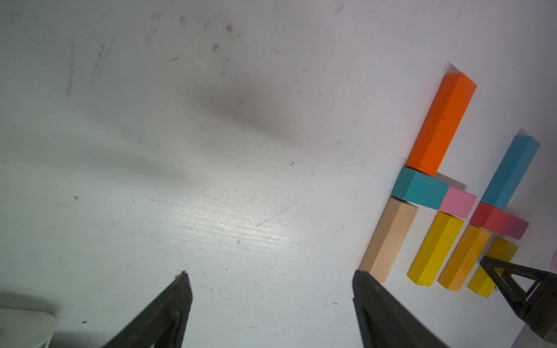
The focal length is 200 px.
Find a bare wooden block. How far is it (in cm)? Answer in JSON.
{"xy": [399, 213], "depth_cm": 19.5}
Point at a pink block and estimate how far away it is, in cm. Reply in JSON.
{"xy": [457, 204], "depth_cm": 22.3}
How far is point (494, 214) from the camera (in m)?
0.25
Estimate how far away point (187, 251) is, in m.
0.15
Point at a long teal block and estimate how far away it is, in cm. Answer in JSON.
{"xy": [416, 189], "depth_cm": 19.2}
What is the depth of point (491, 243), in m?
0.29
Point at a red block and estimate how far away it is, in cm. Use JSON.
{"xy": [490, 218], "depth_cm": 25.4}
